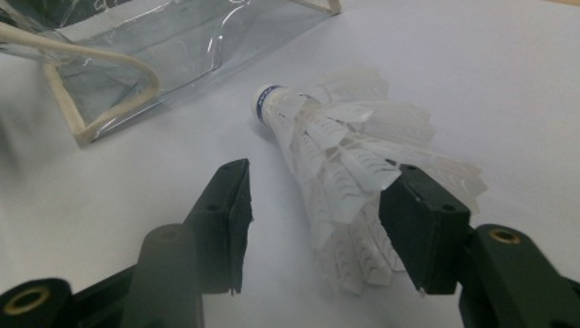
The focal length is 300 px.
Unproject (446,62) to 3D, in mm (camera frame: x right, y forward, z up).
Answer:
(109, 204, 71)

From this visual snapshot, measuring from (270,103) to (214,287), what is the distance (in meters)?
0.116

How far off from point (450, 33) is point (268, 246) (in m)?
0.212

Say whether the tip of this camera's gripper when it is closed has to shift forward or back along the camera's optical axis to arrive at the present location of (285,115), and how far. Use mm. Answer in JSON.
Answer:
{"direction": "forward", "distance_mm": 25}

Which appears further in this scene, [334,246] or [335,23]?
[335,23]

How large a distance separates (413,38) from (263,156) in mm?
156

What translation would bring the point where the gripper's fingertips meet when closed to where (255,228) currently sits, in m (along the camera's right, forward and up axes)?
(-0.026, 0.034, -0.023)

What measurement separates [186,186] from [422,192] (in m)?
0.132

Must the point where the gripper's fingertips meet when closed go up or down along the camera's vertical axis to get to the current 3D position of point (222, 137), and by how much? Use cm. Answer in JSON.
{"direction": "up", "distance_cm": 2.6}

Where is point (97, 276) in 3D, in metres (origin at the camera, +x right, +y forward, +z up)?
(-0.092, 0.142, -0.054)

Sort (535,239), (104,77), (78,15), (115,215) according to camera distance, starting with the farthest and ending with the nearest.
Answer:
1. (78,15)
2. (104,77)
3. (115,215)
4. (535,239)

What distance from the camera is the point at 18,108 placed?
258 millimetres

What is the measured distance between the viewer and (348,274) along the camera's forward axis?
125 mm

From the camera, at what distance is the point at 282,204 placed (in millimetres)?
152

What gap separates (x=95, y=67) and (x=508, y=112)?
32.8 centimetres

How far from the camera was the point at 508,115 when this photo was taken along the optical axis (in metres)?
0.165

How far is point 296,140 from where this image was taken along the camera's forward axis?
4.63 inches

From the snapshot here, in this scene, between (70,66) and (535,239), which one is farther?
(70,66)

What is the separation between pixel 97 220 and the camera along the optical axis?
165 millimetres

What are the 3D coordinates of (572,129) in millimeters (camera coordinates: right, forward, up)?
(147, 153, 18)

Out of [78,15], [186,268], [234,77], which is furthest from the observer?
[78,15]

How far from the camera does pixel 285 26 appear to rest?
0.275 metres

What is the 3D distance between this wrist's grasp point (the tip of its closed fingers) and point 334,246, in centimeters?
3.7

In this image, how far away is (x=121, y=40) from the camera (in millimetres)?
318

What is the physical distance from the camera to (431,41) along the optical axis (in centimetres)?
22.3

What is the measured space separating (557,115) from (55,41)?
10.57 inches

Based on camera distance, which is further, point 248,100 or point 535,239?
point 248,100
